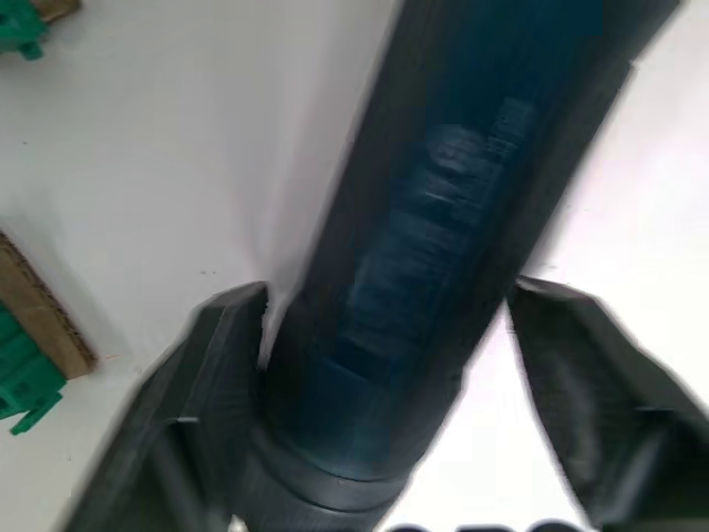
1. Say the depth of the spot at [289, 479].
About 8.4cm.
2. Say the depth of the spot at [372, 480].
About 8.4cm.
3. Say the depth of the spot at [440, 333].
About 7.5cm.
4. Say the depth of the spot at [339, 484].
About 8.3cm.
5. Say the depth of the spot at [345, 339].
About 7.6cm.
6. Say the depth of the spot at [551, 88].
About 6.4cm.
